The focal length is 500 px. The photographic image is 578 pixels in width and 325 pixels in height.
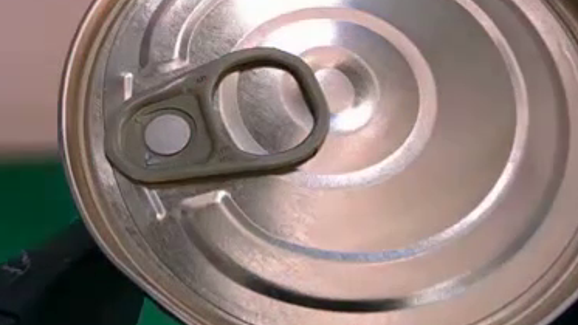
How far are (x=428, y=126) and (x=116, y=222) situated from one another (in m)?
0.051

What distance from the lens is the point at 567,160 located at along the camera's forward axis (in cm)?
7.9

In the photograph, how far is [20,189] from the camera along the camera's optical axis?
0.288 meters

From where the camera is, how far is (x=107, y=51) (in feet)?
0.284

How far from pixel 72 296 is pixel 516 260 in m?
0.064

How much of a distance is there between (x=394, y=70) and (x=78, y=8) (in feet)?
0.483

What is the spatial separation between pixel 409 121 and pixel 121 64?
5.0 cm

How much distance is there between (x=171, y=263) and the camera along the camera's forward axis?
7.4 centimetres

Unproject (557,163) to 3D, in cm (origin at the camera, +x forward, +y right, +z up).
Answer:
(7.9, 4.2, 0.0)

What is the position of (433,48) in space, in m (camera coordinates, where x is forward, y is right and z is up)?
(0.088, 0.026, 0.020)

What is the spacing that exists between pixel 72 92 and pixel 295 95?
37 millimetres

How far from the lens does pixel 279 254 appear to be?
0.249 ft

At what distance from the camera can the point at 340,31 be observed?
89 millimetres

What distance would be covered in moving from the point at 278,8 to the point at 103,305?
59 millimetres

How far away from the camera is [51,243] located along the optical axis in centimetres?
7.9

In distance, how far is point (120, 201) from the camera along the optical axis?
76mm

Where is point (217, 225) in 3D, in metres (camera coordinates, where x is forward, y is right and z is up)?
(0.077, -0.011, -0.009)

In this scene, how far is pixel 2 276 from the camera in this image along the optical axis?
69 millimetres
